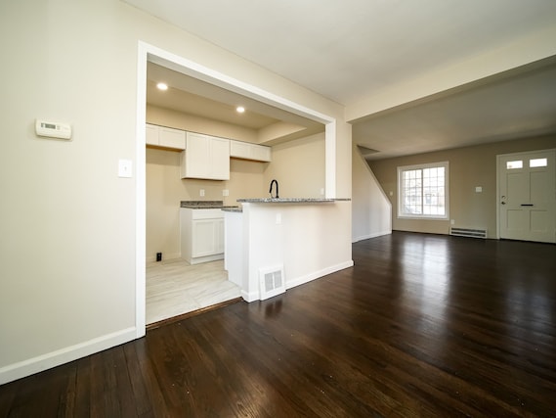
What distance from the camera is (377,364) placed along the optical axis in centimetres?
146

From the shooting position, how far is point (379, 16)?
71.8 inches

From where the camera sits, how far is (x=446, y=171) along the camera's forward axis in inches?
261

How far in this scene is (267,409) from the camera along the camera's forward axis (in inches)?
46.3

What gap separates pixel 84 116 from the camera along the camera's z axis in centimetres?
168

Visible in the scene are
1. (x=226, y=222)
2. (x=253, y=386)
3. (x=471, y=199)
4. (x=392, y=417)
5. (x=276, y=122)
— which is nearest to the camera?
(x=392, y=417)

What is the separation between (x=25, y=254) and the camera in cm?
152

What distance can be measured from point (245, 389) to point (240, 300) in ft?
4.04

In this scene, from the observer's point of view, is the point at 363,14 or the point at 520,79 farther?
the point at 520,79

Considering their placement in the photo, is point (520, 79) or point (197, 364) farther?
point (520, 79)

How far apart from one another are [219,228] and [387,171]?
6.40 metres

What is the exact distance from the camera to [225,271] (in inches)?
138

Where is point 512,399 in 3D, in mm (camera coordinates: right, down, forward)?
(1235, 1001, 1145)

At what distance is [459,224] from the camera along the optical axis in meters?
6.39

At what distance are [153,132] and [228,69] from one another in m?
2.16

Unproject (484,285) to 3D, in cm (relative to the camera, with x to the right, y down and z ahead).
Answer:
(254, 94, 270)

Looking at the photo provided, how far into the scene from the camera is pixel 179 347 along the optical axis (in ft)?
5.70

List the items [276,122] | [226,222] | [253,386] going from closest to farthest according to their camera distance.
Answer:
[253,386] < [226,222] < [276,122]

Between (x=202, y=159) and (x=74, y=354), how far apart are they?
10.9 ft

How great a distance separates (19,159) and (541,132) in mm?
8287

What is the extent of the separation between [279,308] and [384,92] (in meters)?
3.02

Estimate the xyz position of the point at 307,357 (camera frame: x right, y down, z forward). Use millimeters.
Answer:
(204, 1003, 1555)

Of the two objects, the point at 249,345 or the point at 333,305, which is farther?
the point at 333,305
